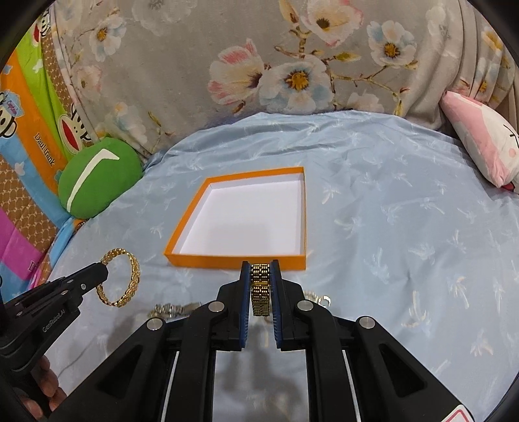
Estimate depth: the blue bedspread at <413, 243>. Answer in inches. around 8.7 in
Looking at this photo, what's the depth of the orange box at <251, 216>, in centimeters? around 34.2 cm
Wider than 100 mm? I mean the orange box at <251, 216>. yes
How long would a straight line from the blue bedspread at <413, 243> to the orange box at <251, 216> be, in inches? around 10.4 in
